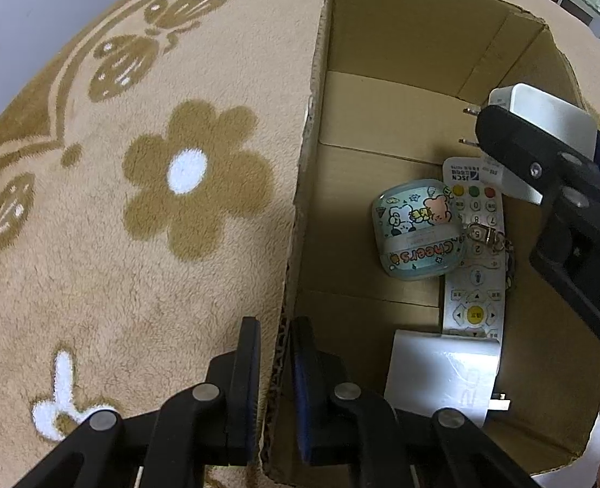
the tan flowered rug at pixel <117, 222> z-depth = 21.5 centimeters
spatial distance the cartoon-printed case at pixel <415, 233> to the remote at pixel <475, 266> = 5.0 centimeters
the white block at pixel <440, 375> observed depth = 15.6 centimeters
camera-to-remote at pixel <475, 266> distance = 18.8 centimeters
the cartoon-printed case at pixel <415, 233> z distance from camera = 17.9 centimeters
measured depth of the point at <281, 39> = 25.5 centimeters
the point at <185, 350> distance from lens = 19.2 centimeters
